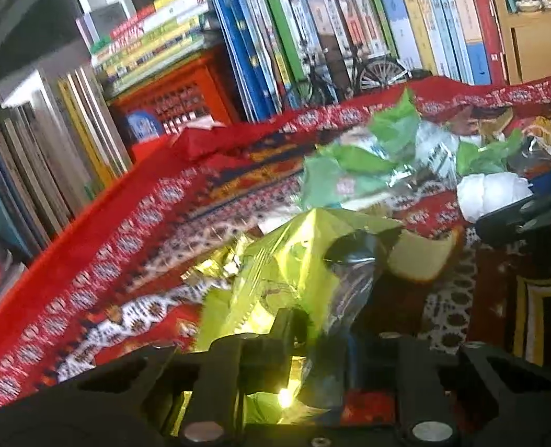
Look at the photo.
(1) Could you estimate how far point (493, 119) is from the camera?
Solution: around 13.4 inches
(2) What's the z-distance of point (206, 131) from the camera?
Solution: around 20.1 inches
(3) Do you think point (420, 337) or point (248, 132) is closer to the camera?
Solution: point (420, 337)
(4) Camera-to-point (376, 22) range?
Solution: around 17.2 inches
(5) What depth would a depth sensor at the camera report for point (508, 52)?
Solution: around 14.3 inches
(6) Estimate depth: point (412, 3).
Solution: around 16.4 inches
